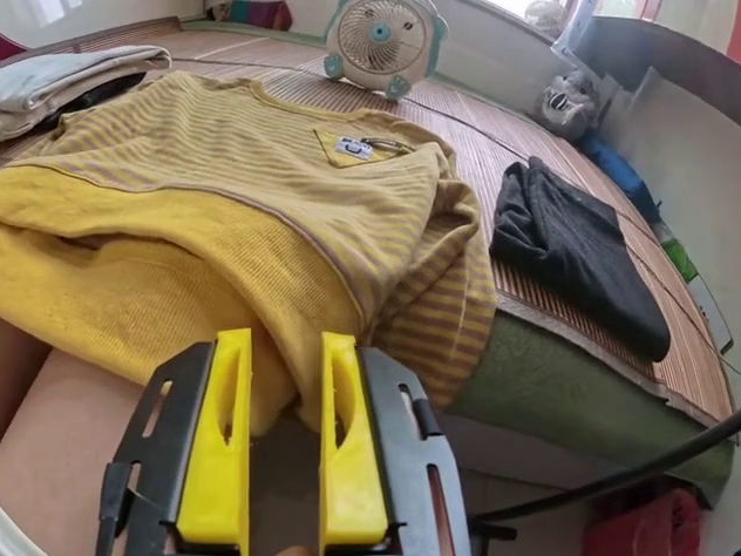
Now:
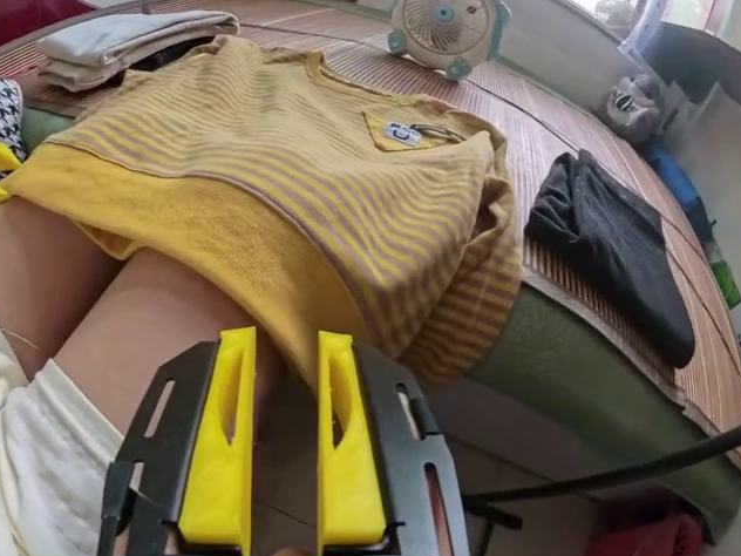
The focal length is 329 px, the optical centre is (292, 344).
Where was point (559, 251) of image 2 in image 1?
[528, 269]
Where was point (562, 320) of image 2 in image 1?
[541, 342]
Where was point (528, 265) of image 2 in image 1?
[499, 290]
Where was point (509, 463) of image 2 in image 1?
[493, 477]
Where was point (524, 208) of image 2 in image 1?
[485, 226]
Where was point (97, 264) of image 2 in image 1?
[23, 356]
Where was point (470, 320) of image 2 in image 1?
[448, 358]
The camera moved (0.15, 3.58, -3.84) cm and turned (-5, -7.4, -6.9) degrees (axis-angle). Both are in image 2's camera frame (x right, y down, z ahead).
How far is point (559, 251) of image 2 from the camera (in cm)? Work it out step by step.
In image 1: (528, 269)
Lens distortion: too large to triangulate
Estimated depth ≈ 32.9 cm
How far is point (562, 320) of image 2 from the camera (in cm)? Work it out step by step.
In image 1: (541, 342)
Lens distortion: too large to triangulate
Estimated depth ≈ 31.2 cm
